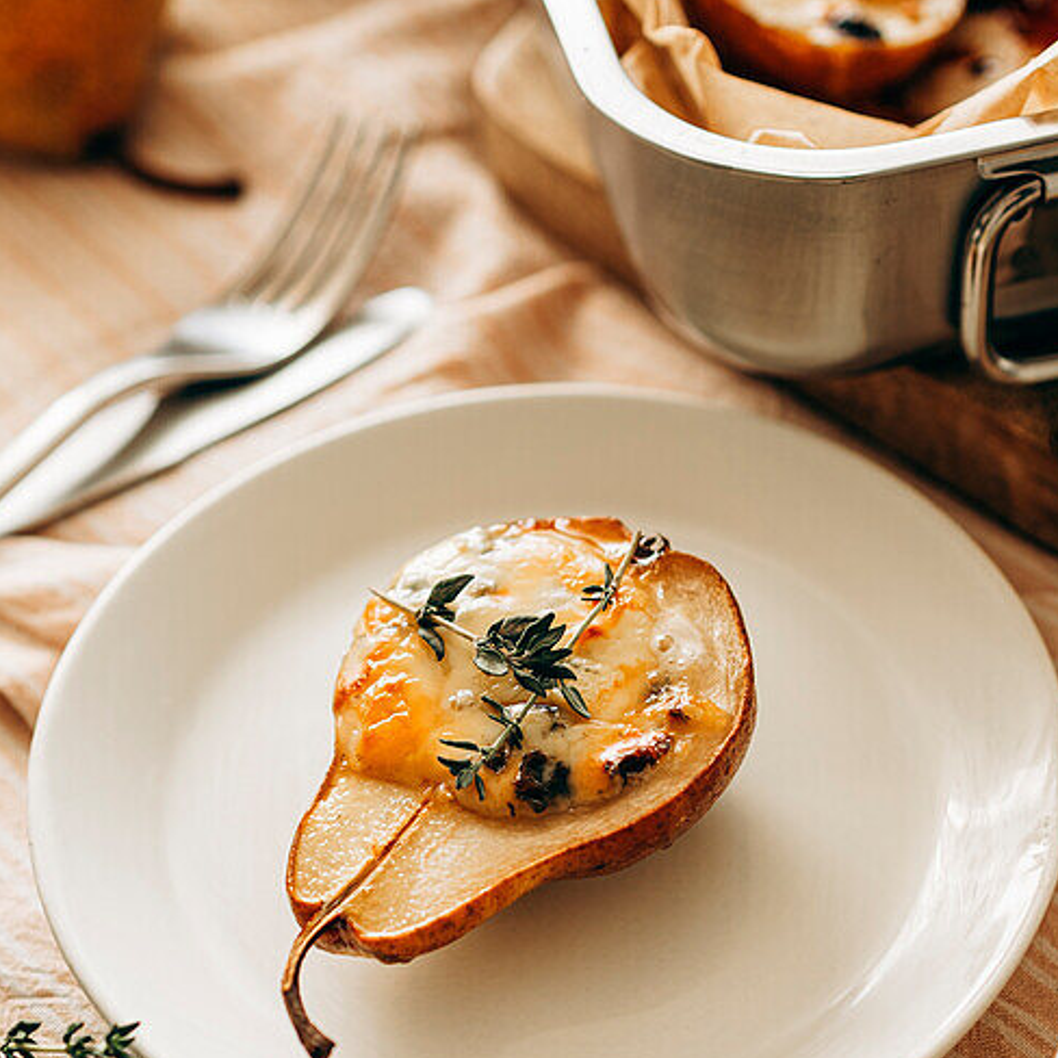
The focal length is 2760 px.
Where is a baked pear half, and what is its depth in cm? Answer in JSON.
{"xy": [512, 733], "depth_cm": 48.1}
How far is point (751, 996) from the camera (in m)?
0.495
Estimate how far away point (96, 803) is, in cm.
51.9
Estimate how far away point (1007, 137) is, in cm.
50.0
